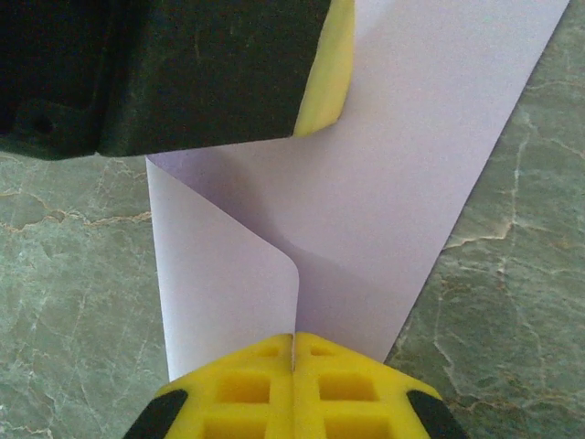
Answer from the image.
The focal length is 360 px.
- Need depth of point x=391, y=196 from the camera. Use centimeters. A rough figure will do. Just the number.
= 10
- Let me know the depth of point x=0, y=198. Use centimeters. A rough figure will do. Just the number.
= 17
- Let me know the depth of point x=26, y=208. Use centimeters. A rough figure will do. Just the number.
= 16
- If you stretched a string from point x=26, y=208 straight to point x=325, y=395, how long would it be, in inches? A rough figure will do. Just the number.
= 6
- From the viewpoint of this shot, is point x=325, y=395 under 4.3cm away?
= no
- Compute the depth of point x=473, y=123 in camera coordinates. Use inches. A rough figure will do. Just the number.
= 4
